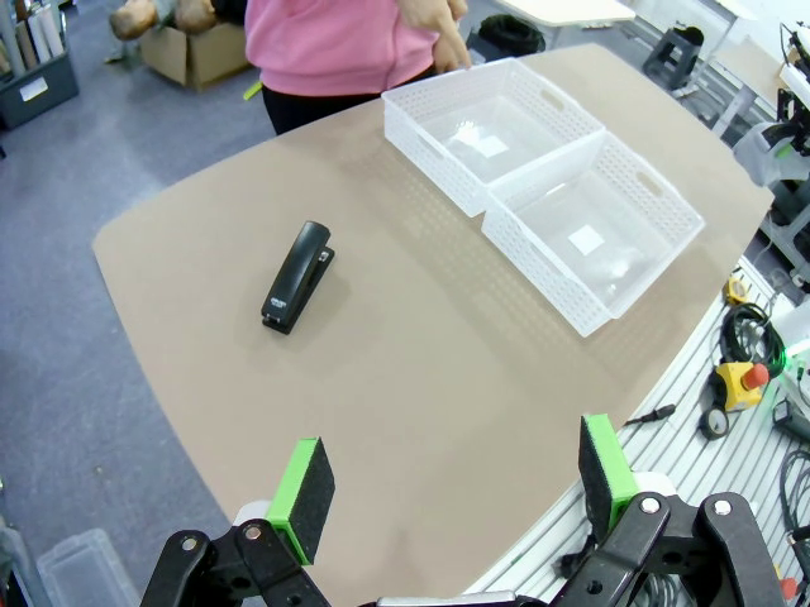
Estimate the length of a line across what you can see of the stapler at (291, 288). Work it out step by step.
Actual span ≈ 12.2 cm
Edge pixels: (271, 327), (326, 226)
Span in pixels = √((326 - 271)² + (327 - 226)²) = 115 px
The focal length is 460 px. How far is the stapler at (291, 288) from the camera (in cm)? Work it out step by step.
Distance from the camera = focal length × actual span / span in pixels = 460 × 12.2 / 115 = 48.8 cm
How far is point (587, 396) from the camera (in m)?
0.496
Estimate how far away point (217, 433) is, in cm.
41.7
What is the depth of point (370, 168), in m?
0.616
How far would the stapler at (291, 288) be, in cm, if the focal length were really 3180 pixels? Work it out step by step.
Distance from the camera = focal length × actual span / span in pixels = 3180 × 12.2 / 115 = 337.4 cm
